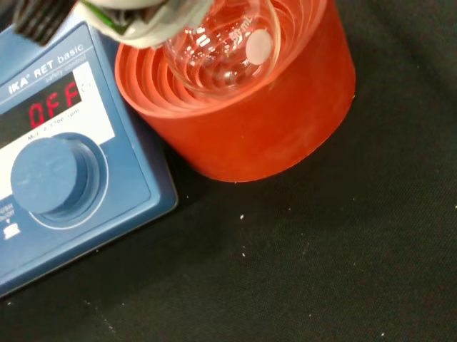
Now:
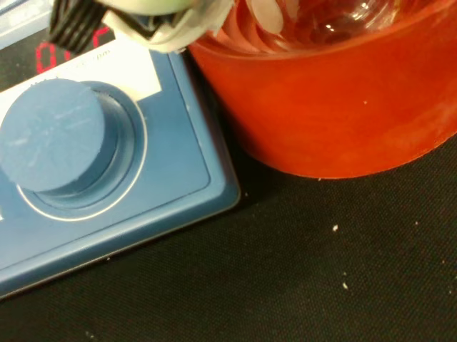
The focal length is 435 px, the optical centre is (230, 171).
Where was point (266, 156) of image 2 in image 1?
[197, 169]
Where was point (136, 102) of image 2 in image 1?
[98, 145]
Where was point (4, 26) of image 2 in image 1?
[5, 95]
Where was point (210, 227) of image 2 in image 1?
[163, 222]
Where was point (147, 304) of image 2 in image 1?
[123, 278]
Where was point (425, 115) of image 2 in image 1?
[288, 137]
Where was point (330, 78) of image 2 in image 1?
[213, 126]
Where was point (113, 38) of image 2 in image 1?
[80, 100]
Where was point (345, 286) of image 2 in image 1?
[243, 254]
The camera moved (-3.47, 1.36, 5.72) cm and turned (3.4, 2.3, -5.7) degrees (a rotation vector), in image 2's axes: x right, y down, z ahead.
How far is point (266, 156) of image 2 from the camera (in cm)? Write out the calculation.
In image 1: (197, 169)
Lens distortion: small
Corrected for the turn = (197, 169) rotated by (-3.4, -2.3, 5.7) degrees = (178, 191)
Parallax in x = 178 - 266 = -88 px
Pixels from centre = 178 - 230 = -52 px
Depth = (focal length · move right - pixels from centre · move ahead) / parallax = (435 · (-3.47) - (-52) · 5.72) / (-88) = (-1509.45 - (-297.44)) / (-88) = -1212.01 / (-88) = 13.8 cm
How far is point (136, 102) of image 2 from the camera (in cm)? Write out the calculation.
In image 1: (98, 145)
Lens distortion: small
Corrected for the turn = (98, 145) rotated by (-3.4, -2.3, 5.7) degrees = (81, 157)
Parallax in x = 81 - 136 = -55 px
Pixels from centre = 81 - 230 = -149 px
Depth = (focal length · move right - pixels from centre · move ahead) / parallax = (435 · (-3.47) - (-149) · 5.72) / (-55) = (-1509.45 - (-852.28)) / (-55) = -657.17 / (-55) = 11.9 cm
